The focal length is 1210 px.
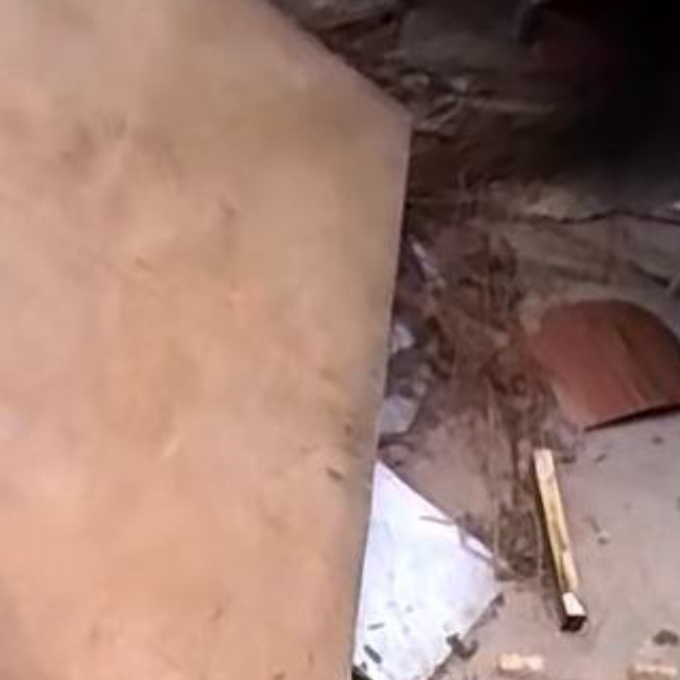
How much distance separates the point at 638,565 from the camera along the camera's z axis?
1587 millimetres

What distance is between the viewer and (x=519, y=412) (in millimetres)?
1743

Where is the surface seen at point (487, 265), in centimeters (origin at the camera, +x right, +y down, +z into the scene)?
(21.9, -11.0, 190.7)

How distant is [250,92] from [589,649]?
814 millimetres

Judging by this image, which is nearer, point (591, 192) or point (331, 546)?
point (331, 546)

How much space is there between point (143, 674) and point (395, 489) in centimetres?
50.3

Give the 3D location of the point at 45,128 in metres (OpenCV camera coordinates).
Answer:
(-0.348, -0.249, 1.432)

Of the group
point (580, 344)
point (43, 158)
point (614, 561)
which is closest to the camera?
point (43, 158)

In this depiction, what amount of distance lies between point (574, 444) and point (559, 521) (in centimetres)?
13.2

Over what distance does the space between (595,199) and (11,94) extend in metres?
0.979

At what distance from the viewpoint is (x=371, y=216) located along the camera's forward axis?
1.633m

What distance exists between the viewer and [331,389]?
5.095 feet

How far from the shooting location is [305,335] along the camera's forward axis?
156.2 centimetres

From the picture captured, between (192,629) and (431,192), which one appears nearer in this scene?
(192,629)

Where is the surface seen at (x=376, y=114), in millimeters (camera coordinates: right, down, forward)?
(45, -304, 1711)

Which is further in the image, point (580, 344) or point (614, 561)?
point (580, 344)

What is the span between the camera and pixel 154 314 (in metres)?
1.411

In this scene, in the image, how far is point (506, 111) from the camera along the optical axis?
6.880ft

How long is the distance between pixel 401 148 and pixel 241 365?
1.511 feet

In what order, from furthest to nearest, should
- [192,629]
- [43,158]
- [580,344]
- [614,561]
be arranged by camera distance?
[580,344] > [614,561] > [43,158] > [192,629]

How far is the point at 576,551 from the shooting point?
1.589 meters

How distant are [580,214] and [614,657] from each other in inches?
30.23

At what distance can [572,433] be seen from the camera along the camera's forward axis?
5.607 feet
